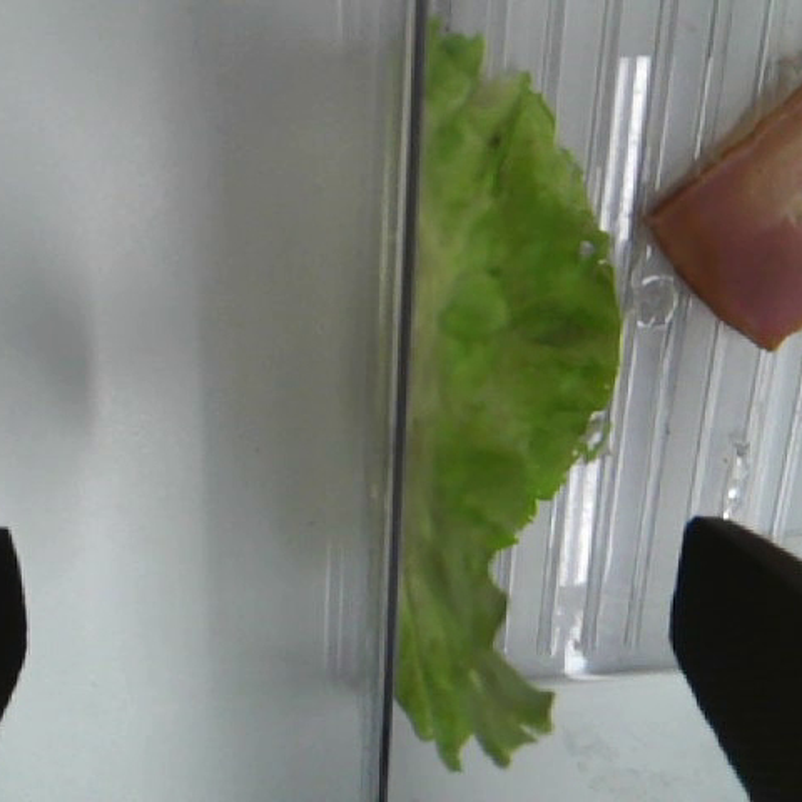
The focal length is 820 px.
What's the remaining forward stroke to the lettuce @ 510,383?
5.3 cm along the approach axis.
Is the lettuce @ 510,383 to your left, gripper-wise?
No
